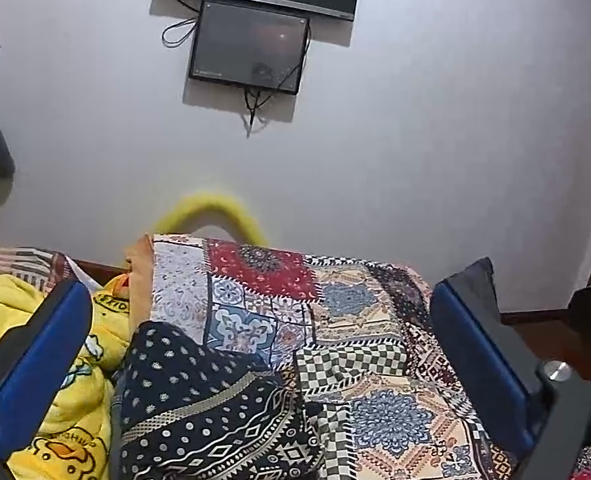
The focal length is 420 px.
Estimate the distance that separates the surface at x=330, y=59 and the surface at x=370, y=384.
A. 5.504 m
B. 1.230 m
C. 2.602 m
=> B. 1.230 m
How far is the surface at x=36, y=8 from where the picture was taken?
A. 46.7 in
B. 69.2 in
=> A. 46.7 in
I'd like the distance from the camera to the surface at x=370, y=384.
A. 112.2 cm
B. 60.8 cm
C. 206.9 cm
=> B. 60.8 cm
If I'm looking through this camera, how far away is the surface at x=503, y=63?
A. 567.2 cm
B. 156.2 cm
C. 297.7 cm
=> B. 156.2 cm
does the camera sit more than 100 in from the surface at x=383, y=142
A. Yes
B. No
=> B. No
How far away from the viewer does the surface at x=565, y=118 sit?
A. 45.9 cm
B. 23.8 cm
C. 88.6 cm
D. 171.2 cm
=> D. 171.2 cm
